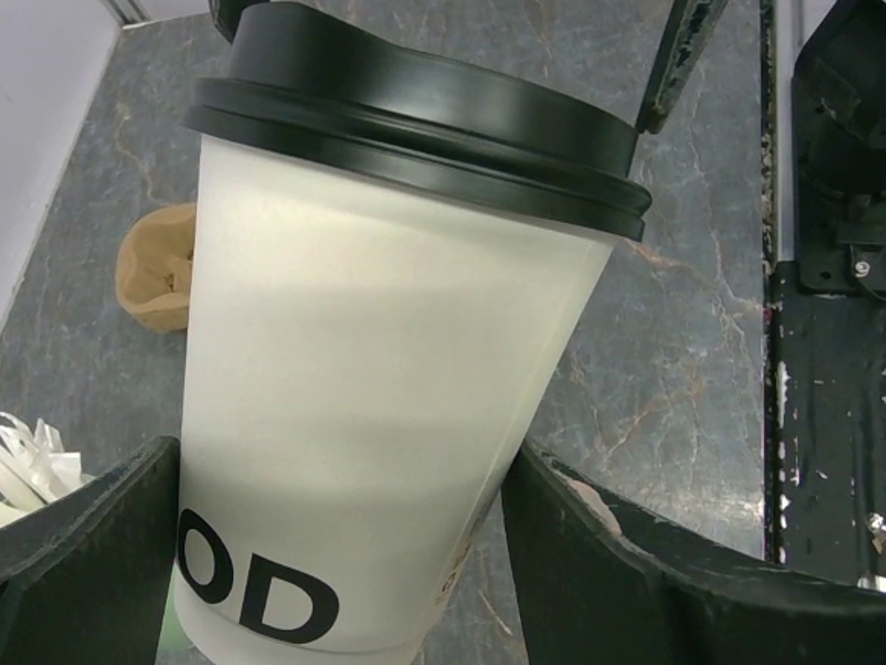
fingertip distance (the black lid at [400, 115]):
0.081m.
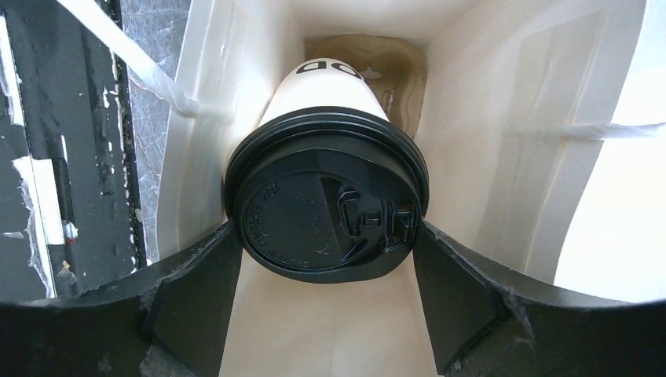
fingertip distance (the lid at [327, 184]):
0.029m.
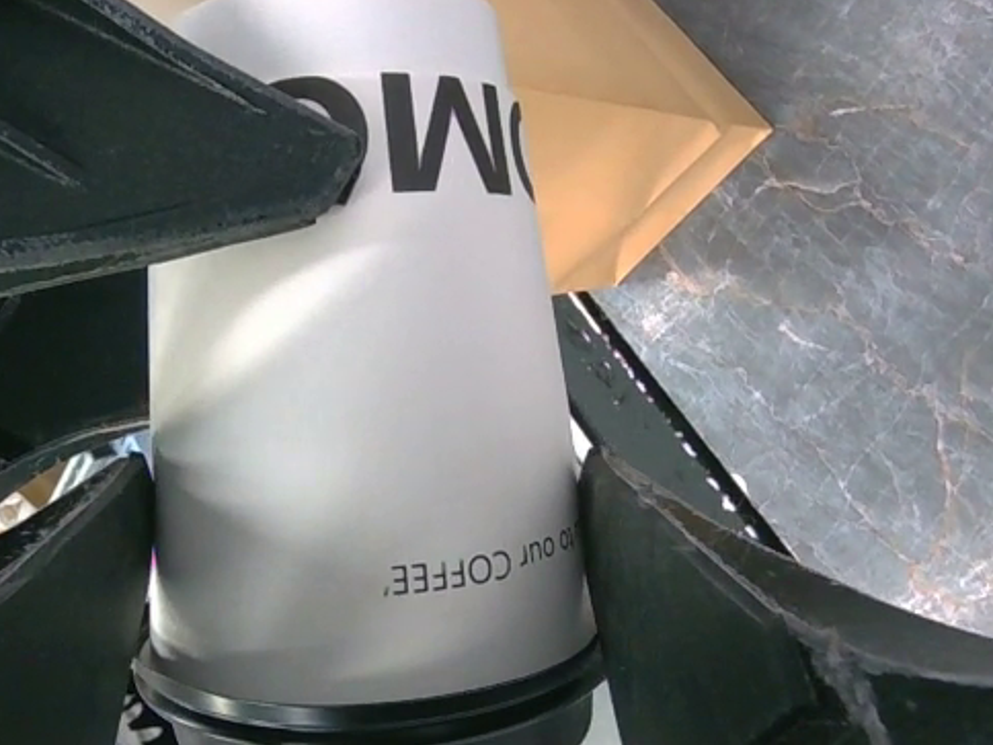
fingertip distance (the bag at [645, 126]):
0.251m.
